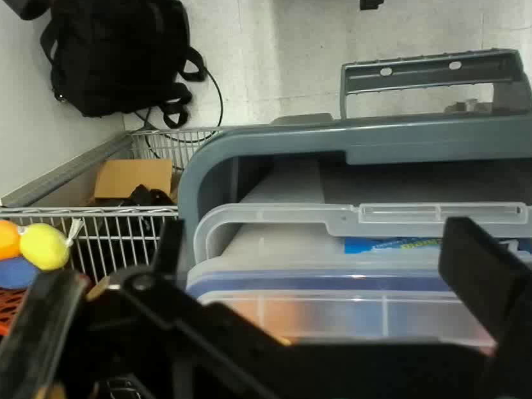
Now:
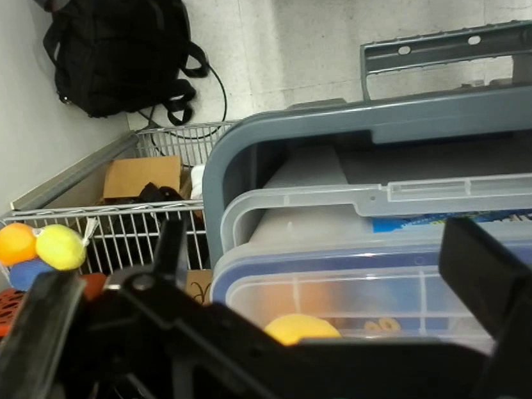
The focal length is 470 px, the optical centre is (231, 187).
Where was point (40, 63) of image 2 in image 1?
[36, 61]
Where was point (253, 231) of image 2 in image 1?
[227, 245]
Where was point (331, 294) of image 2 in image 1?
[296, 314]
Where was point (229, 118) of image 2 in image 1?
[224, 124]
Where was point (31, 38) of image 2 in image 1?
[27, 35]
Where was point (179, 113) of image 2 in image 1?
[175, 116]
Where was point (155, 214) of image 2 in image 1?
[141, 218]
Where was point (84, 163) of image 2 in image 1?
[76, 162]
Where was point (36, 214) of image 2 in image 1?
[23, 211]
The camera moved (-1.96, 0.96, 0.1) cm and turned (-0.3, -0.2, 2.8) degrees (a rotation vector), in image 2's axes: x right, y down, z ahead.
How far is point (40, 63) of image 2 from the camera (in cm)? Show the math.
Match in image 1: (36, 61)
Lens distortion: small
Corrected for the turn = (36, 61) rotated by (0.3, 0.2, -2.8) degrees = (32, 68)
Parallax in x = 32 - 40 = -8 px, too small to triangulate
Depth by eye ≈ 108.9 cm
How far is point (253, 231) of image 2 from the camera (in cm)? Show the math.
Match in image 1: (227, 245)
Lens distortion: small
Corrected for the turn = (227, 245) rotated by (0.3, 0.2, -2.8) degrees = (231, 243)
Parallax in x = 231 - 253 = -22 px
Pixels from centre = 231 - 231 = 0 px
Depth = (focal length * move right - pixels from centre * move ahead) / parallax = (470 * (-1.96) - 0 * 0.1) / (-22) = (-921.2 - 0) / (-22) = -921.2 / (-22) = 41.9 cm
